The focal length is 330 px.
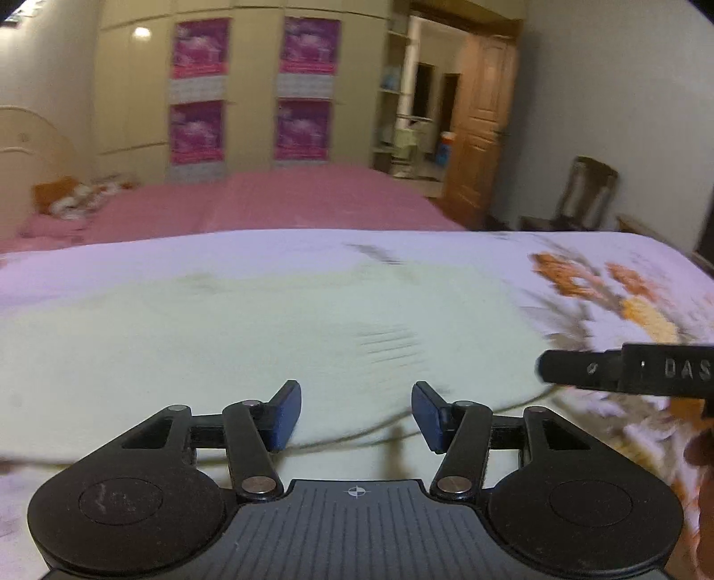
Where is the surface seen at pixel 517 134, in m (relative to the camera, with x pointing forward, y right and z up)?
(2.320, 1.381, 1.501)

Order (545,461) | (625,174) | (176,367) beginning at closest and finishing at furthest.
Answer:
(545,461) → (176,367) → (625,174)

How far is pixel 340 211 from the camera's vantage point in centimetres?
115.9

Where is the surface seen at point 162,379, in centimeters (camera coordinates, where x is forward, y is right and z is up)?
(15.5, -10.2, -3.6)

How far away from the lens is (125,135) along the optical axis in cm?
162.7

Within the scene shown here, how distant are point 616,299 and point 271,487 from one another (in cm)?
42.3

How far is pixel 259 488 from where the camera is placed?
0.199 feet

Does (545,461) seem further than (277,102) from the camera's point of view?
No

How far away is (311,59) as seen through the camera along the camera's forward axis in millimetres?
1763

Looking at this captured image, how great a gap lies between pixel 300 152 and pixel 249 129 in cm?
41.2

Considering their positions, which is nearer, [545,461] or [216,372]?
[545,461]

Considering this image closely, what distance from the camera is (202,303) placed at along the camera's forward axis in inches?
8.11

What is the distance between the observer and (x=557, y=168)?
2.04 metres

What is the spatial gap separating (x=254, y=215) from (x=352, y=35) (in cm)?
171.5

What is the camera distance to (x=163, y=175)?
190.4cm

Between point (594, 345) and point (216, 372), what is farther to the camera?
point (594, 345)

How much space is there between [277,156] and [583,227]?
2212 mm

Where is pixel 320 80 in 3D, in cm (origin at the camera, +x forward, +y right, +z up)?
(188.0, -23.2, 156.2)

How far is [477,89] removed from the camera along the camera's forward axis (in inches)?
95.60

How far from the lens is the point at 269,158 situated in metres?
2.12

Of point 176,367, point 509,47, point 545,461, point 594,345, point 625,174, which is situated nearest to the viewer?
point 545,461

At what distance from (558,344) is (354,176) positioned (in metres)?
1.59

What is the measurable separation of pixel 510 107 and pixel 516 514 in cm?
289.5
